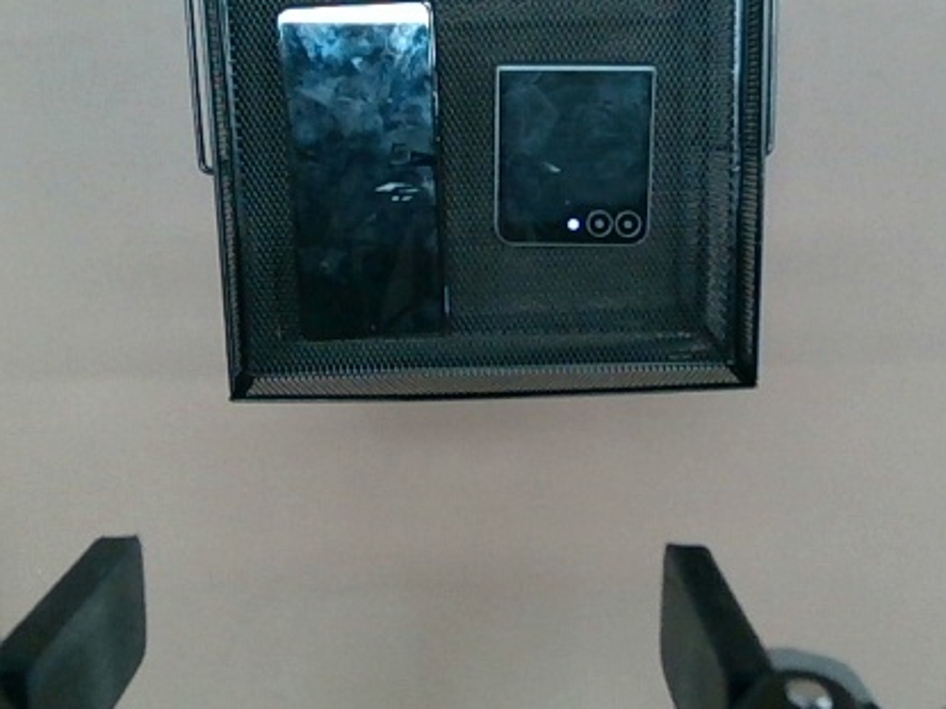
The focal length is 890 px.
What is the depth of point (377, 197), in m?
0.411
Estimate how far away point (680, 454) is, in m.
0.573
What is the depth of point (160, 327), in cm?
56.0
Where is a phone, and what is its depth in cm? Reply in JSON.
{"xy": [359, 64], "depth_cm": 40.2}
